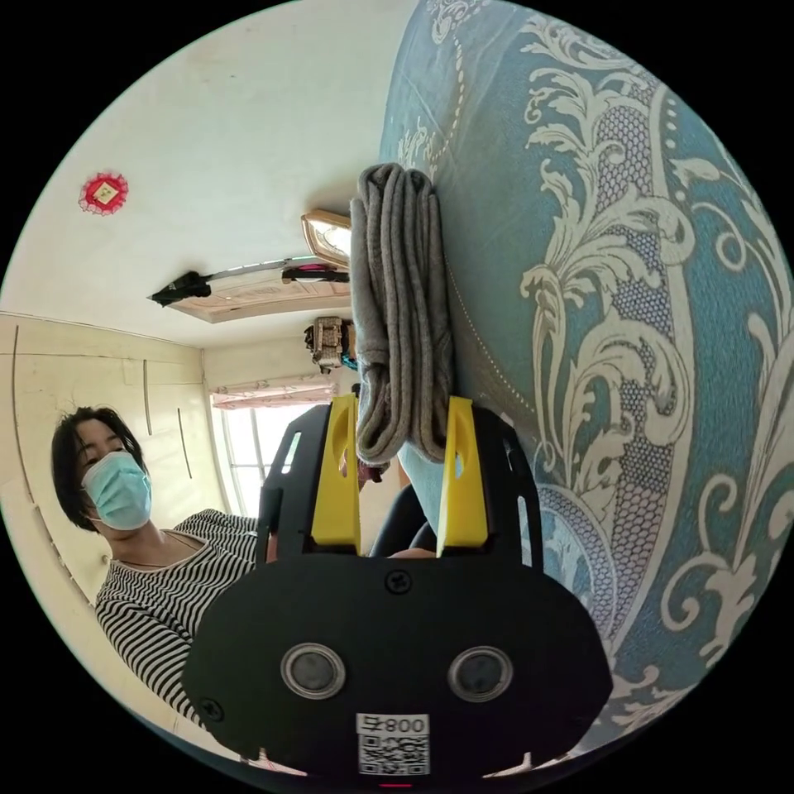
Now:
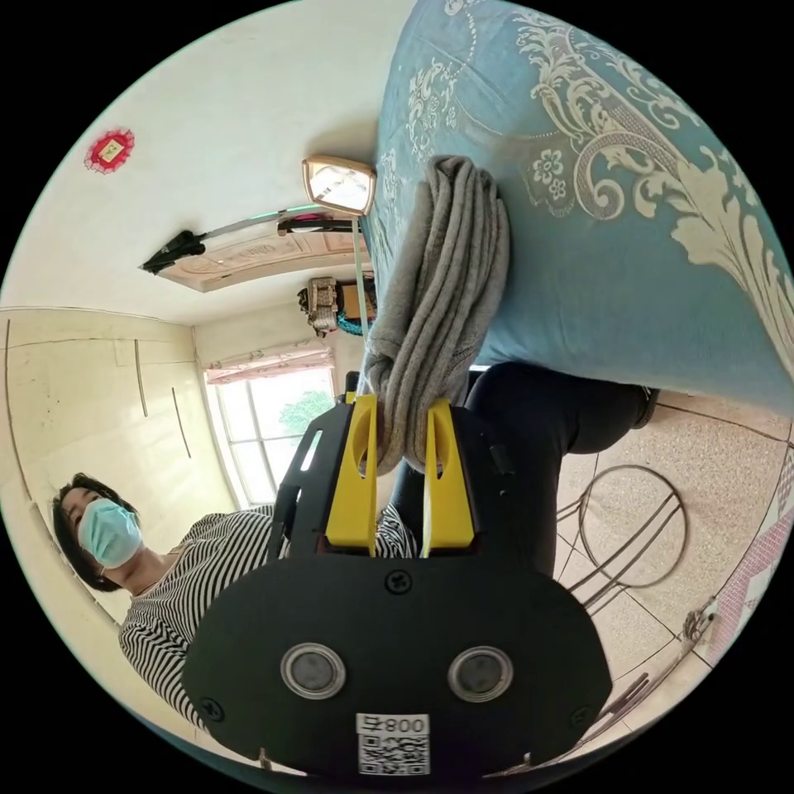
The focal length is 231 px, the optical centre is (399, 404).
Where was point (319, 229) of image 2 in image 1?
[323, 279]
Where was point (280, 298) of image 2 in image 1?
[288, 332]
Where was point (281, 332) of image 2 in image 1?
[288, 365]
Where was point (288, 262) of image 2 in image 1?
[295, 301]
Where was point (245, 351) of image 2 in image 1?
[251, 380]
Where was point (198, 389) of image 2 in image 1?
[203, 410]
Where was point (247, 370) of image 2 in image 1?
[252, 398]
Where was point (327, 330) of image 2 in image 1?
[332, 367]
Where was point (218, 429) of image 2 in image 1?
[221, 452]
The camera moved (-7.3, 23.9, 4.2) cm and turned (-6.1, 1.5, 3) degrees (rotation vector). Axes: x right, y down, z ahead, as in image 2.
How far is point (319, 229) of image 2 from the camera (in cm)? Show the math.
Match in image 1: (323, 279)
Lens distortion: too large to triangulate
Estimated depth ≈ 136.0 cm
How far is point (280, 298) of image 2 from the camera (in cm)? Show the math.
Match in image 1: (288, 332)
Lens distortion: too large to triangulate
Estimated depth ≈ 305.2 cm
